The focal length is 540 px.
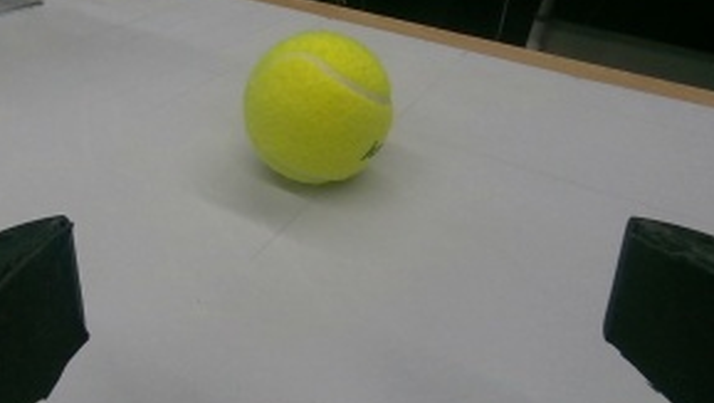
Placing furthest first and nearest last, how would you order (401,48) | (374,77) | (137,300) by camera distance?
(401,48)
(374,77)
(137,300)

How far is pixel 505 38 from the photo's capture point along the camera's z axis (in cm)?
161.7

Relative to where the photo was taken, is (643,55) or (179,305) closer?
(179,305)

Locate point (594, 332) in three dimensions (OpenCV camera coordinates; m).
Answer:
(0.084, 0.047, 0.200)

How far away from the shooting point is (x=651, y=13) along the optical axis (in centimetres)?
142.4

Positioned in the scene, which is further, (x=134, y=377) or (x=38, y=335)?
(x=134, y=377)

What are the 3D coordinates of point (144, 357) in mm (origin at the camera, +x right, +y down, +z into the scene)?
(-68, 50, 163)

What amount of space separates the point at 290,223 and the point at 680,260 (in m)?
0.163

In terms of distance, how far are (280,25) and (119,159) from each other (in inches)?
8.82

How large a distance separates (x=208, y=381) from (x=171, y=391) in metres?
0.011

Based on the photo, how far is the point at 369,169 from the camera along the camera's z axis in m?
0.270

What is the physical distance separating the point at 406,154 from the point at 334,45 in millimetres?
83

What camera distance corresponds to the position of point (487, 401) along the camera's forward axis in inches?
6.66

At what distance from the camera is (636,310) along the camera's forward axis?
90 millimetres

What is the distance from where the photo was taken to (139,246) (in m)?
0.204

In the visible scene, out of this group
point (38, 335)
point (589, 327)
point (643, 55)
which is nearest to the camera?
point (38, 335)

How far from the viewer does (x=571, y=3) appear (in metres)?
1.498

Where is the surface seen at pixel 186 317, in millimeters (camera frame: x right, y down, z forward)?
(-59, 40, 178)

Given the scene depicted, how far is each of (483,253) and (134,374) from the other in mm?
142

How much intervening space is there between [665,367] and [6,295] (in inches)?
3.73

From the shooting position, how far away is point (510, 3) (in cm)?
157.0

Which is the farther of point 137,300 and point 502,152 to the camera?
point 502,152

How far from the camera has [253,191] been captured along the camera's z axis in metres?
0.243
